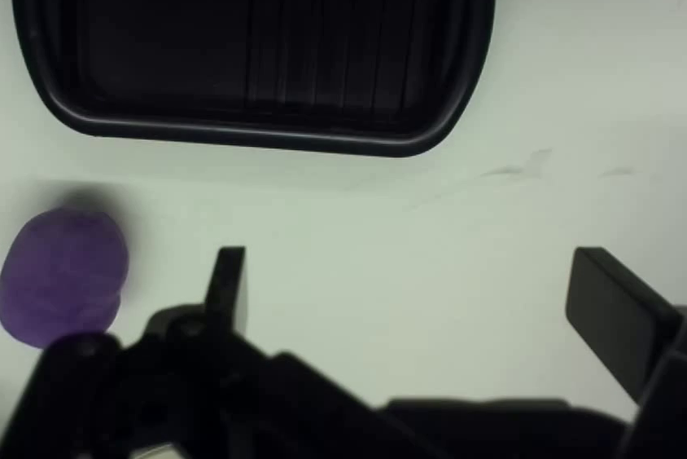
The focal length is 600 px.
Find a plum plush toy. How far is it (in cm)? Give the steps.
Pixel: (66, 267)
Endpoints: (4, 264), (120, 291)
Size in pixels = √((120 - 4)² + (291 - 264)²) = 119 px
Actual size ≈ 6.6 cm
Depth = focal length · actual size / size in pixels = 600 · 6.6 / 119 = 33.3 cm
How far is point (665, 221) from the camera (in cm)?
38.0
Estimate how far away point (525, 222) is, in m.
0.38
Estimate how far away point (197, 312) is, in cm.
12.2
